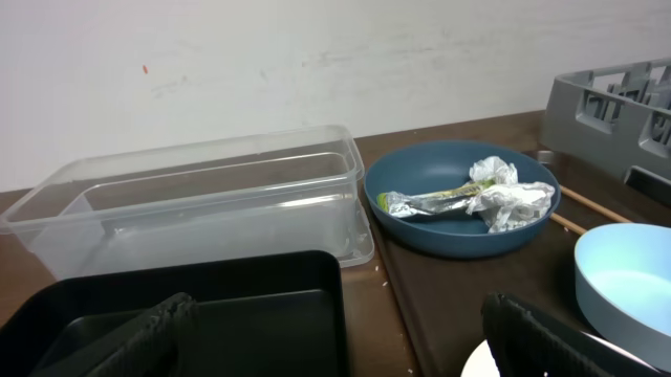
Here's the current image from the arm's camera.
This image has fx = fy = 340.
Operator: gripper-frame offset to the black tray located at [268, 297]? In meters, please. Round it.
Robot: 0.06 meters left, 0.16 meters down, 0.17 meters forward
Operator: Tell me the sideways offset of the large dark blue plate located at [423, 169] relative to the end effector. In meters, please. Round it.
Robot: 0.11 meters right
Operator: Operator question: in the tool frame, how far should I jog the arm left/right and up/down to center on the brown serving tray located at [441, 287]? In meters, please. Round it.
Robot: 0.09 meters right, 0.14 meters down
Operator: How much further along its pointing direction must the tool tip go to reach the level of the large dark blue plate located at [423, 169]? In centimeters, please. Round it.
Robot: 35 centimeters
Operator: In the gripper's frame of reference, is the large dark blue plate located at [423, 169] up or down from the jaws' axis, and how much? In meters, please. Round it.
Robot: 0.11 meters down
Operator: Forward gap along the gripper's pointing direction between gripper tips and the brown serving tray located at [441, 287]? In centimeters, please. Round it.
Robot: 17 centimeters
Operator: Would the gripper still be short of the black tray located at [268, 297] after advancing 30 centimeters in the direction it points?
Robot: No
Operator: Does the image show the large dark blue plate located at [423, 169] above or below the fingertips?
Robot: Above
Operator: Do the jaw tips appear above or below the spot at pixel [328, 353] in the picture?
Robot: Above
